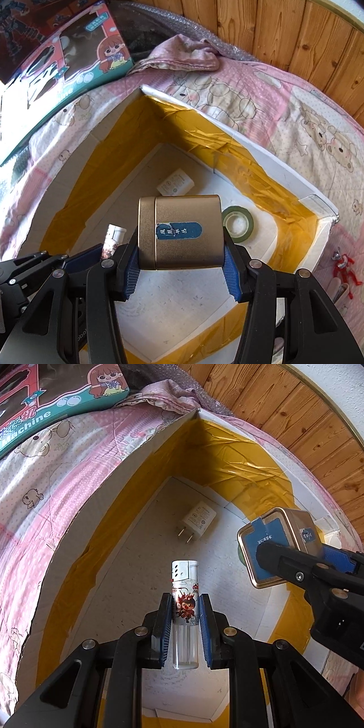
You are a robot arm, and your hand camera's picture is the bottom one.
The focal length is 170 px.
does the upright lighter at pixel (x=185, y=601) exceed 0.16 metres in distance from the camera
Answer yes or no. No.
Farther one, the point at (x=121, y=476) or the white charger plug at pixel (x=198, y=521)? The white charger plug at pixel (x=198, y=521).
